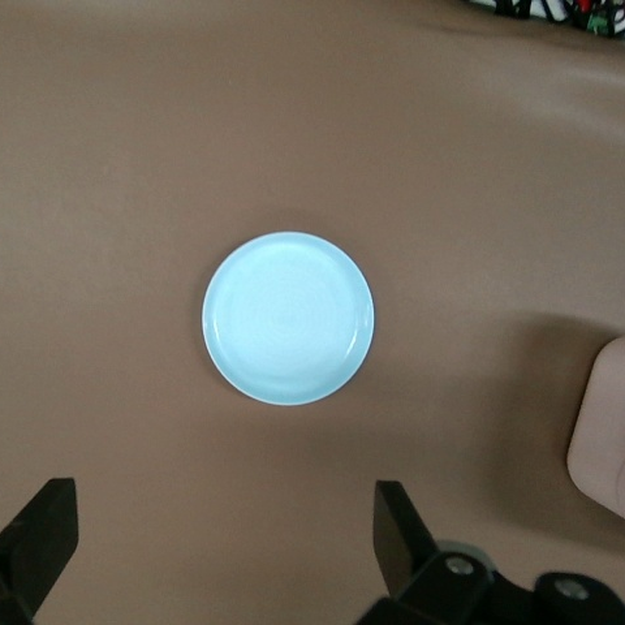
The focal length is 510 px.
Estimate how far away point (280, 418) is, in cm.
56.7
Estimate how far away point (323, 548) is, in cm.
57.6
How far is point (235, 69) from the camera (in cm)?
55.0
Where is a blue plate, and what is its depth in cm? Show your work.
Position in the image: (288, 309)
Opposite edges: (287, 232), (287, 404)
Span in the image = 404 - 232 = 172 px
Actual span ≈ 18.7 cm
Distance = focal length × actual span / span in the image = 510 × 18.7 / 172 = 55.4 cm
